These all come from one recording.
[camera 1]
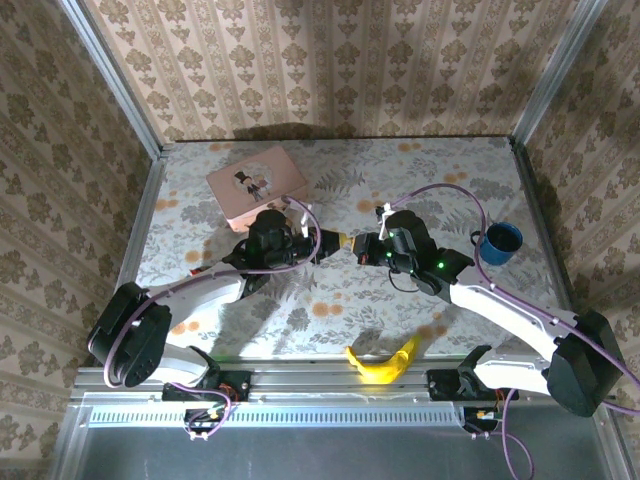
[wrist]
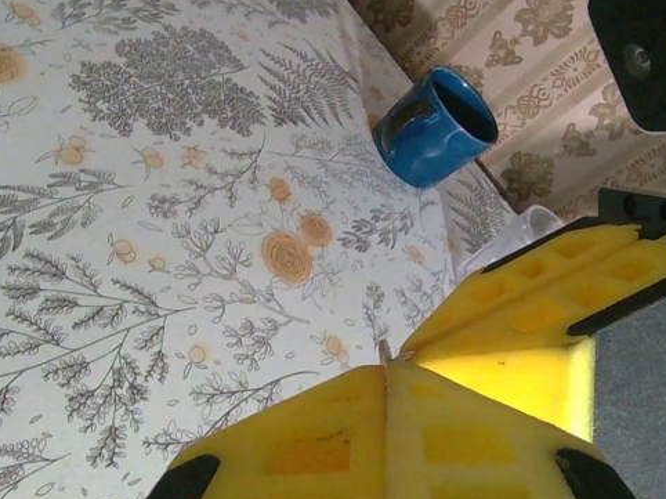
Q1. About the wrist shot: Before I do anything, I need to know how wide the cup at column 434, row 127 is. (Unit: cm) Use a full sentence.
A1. The breadth of the cup at column 434, row 127 is about 11.3 cm.

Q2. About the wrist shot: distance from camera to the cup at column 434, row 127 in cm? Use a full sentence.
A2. Judging by eye, the cup at column 434, row 127 is 46.4 cm from the camera.

